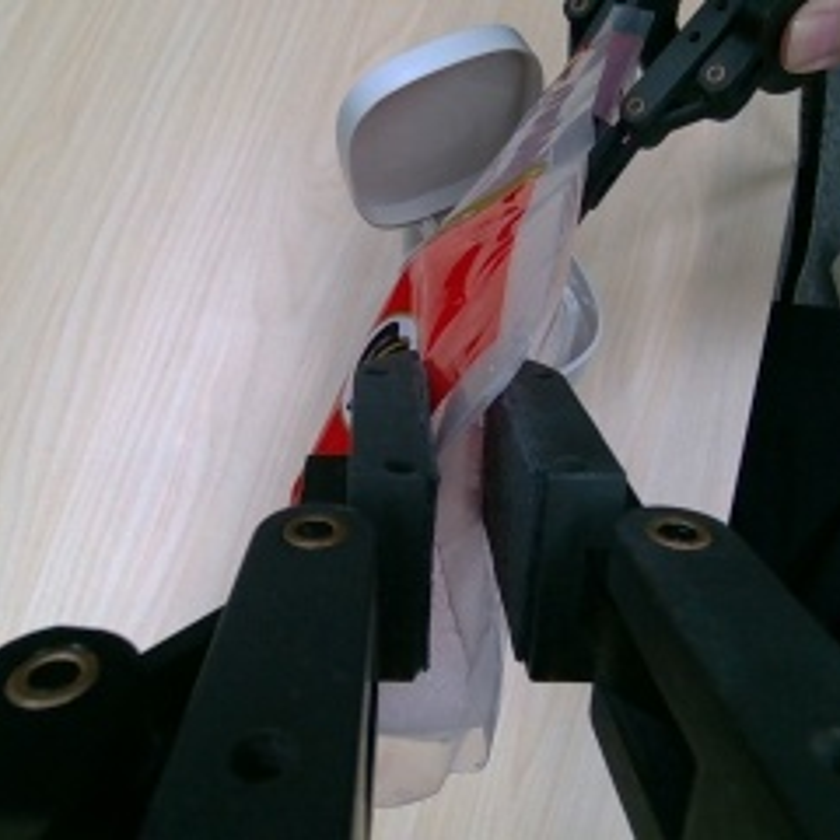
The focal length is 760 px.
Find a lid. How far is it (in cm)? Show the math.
Location: (435, 106)
Edges: (344, 171), (541, 73)
Size in pixels = √((541 − 344)² + (171 − 73)²) = 220 px
True size ≈ 7.5 cm
Distance from the camera = focal length × true size ÷ size in pixels = 760 × 7.5 ÷ 220 = 25.9 cm
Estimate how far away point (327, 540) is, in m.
0.076
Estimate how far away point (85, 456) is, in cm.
39.6
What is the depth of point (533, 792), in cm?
34.3
